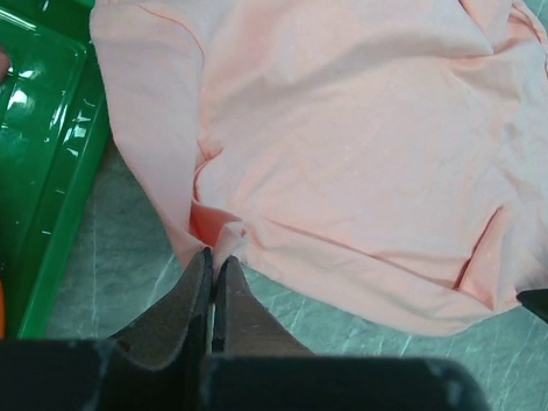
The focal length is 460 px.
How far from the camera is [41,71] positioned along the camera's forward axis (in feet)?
0.84

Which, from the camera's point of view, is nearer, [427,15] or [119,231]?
[119,231]

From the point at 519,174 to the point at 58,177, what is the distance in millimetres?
515

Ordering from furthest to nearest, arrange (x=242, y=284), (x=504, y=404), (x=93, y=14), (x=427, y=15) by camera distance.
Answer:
(x=504, y=404) → (x=427, y=15) → (x=93, y=14) → (x=242, y=284)

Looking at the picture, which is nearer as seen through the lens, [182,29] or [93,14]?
[93,14]

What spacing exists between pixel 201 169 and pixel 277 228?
0.08 m

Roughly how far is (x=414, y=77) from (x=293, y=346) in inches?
15.99

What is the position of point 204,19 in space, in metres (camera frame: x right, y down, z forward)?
(-0.045, -0.120, 0.293)

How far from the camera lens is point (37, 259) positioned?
0.23m

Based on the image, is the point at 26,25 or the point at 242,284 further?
the point at 26,25

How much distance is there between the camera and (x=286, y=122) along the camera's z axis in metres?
0.36

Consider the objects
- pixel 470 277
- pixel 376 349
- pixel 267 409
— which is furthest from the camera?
pixel 470 277

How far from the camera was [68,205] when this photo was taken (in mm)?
225

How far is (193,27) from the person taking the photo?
28.4 centimetres

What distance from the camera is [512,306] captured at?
0.56 meters

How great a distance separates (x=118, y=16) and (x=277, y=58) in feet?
0.42

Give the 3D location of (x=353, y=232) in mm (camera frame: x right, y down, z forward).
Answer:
(70, 24, 416)

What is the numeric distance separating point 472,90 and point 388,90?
125 millimetres

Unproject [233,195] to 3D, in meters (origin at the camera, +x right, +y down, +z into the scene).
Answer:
(-0.031, -0.008, 0.342)

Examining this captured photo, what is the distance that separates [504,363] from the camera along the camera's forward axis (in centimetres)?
60.5

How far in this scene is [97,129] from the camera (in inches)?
9.02

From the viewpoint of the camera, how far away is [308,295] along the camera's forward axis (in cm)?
39.5

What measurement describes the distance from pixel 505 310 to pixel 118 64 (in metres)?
0.51
